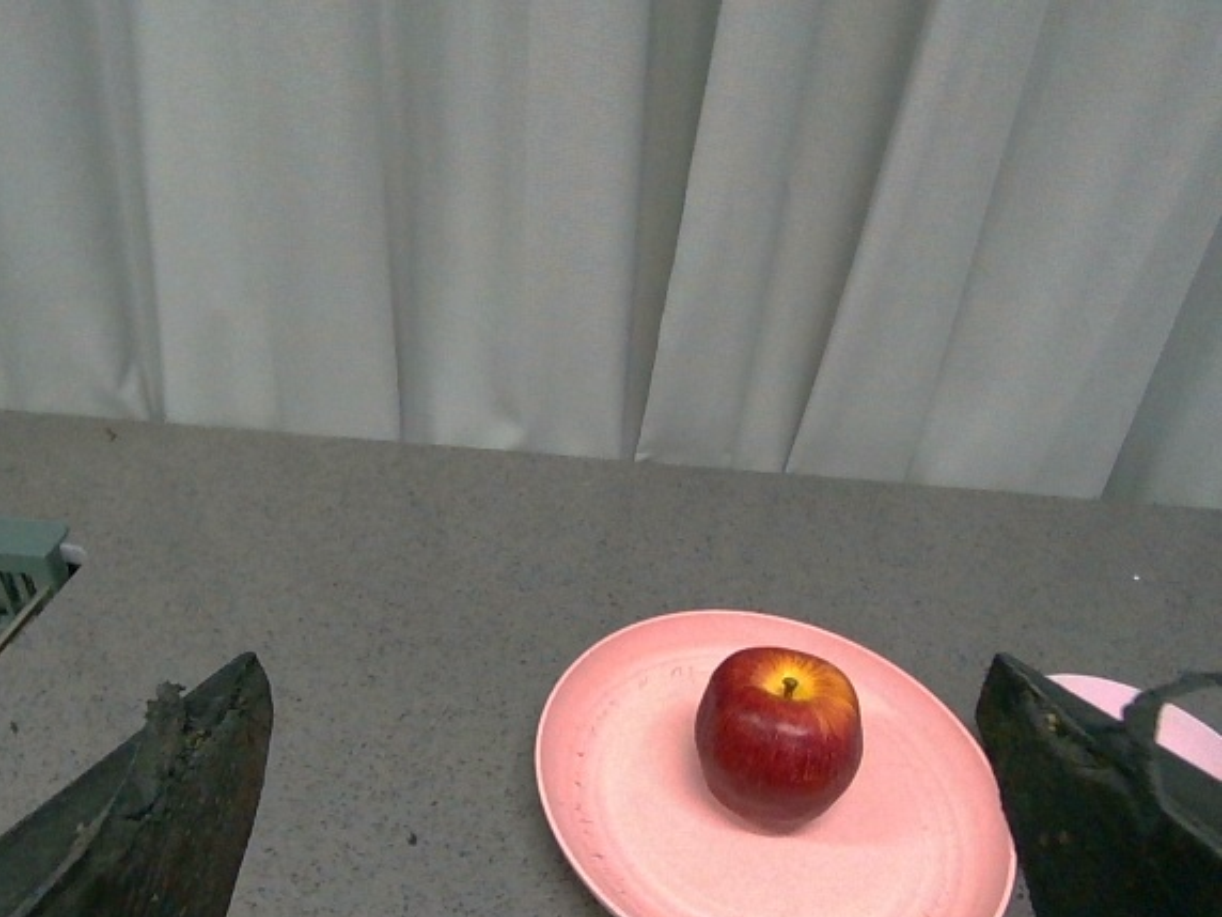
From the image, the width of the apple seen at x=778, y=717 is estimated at 0.07 m.
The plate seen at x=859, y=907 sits 0.38 m from the camera.
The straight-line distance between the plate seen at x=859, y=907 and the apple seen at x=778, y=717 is 0.09 m.
